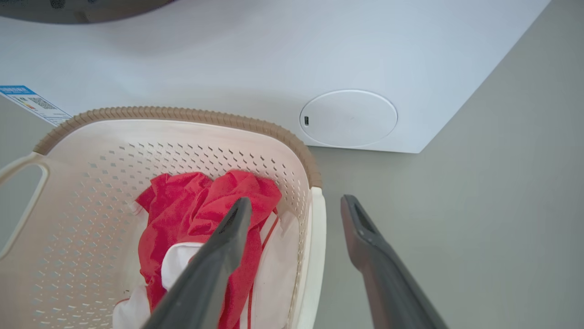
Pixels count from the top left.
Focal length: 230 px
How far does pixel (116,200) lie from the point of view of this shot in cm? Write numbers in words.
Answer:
twenty-eight centimetres
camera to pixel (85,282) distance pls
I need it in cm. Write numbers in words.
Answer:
twenty-four centimetres
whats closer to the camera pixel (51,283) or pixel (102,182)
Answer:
pixel (51,283)
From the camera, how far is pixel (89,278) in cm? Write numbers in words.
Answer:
twenty-five centimetres
